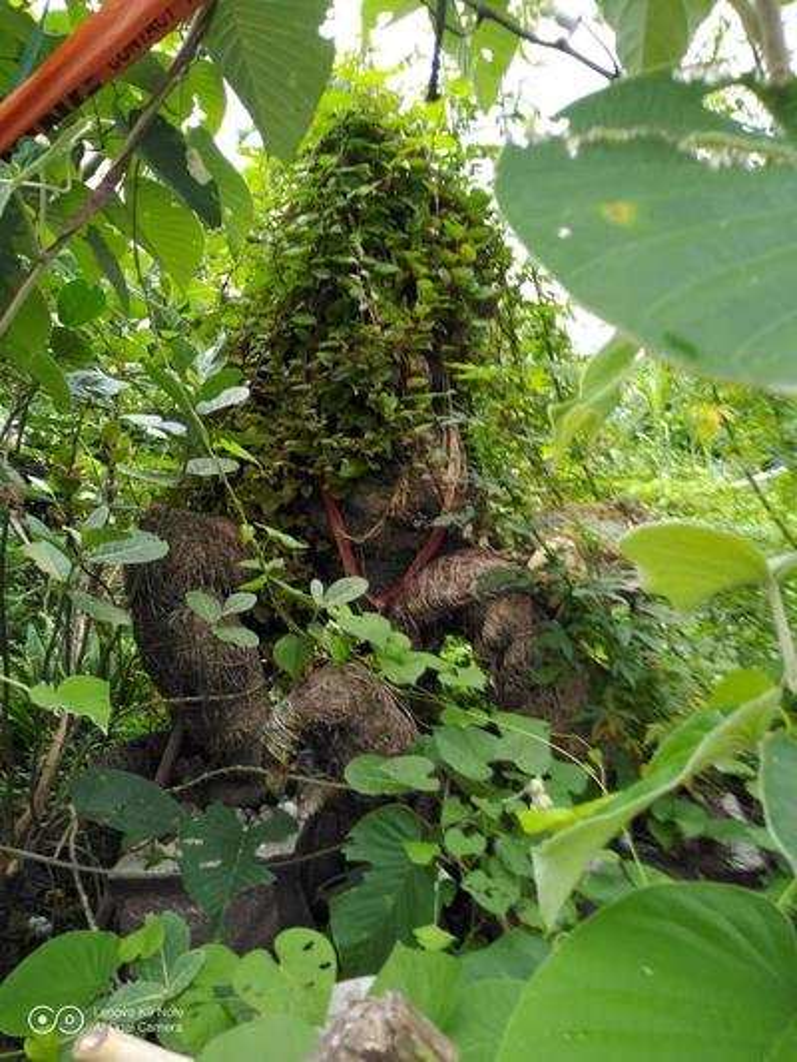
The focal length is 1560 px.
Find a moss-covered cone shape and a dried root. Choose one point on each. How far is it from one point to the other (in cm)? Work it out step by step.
Moss-covered cone shape: pixel (363, 301), depth ~ 295.6 cm
Dried root: pixel (192, 642), depth ~ 281.7 cm
Difference in the image plane ~ 70.6 cm
Depth difference = 295.6 - 281.7 = 13.9 cm
Distance = sqrt(difference in the image plane**2 + depth difference**2) = sqrt(70.6**2 + 13.9**2) = 72.0 cm
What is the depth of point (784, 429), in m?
2.961
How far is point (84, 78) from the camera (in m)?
1.959
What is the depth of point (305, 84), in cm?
236.0
